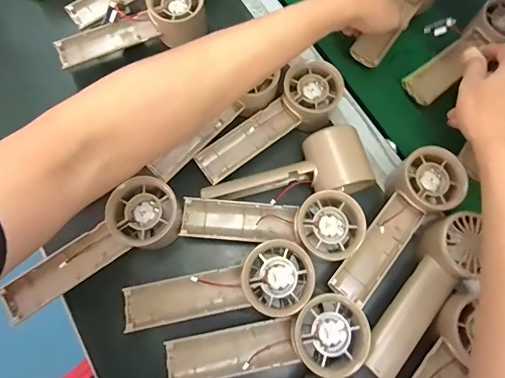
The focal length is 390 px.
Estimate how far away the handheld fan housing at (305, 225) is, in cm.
33.6
